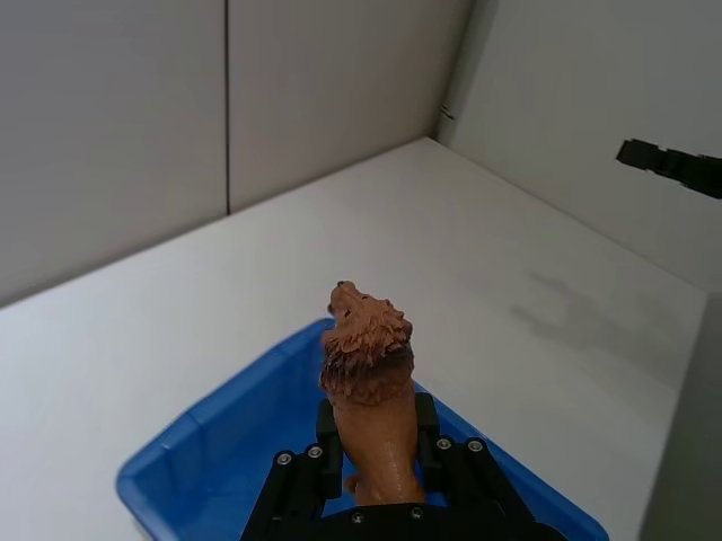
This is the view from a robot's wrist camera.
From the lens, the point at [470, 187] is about 70 cm away.
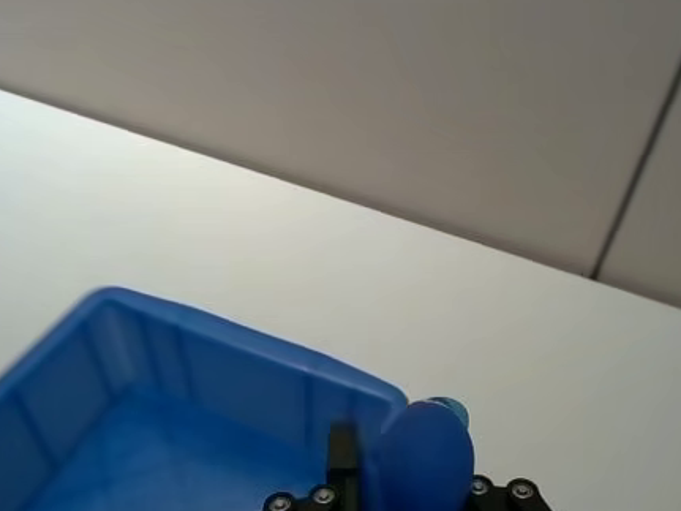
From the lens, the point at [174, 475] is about 33 cm away.
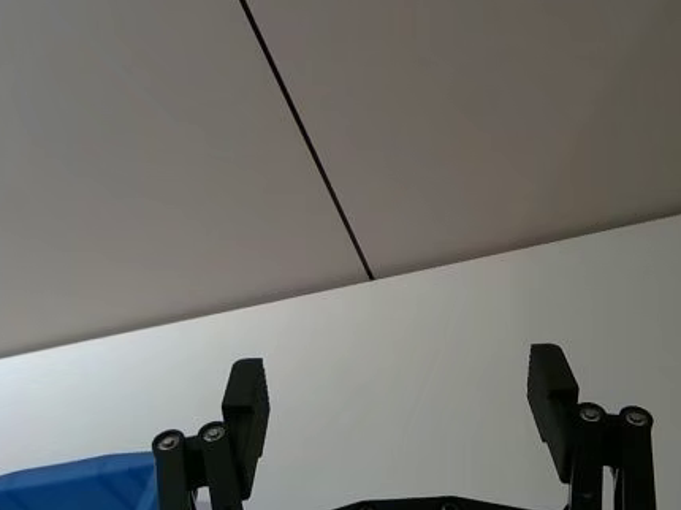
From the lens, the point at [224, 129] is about 52 cm away.
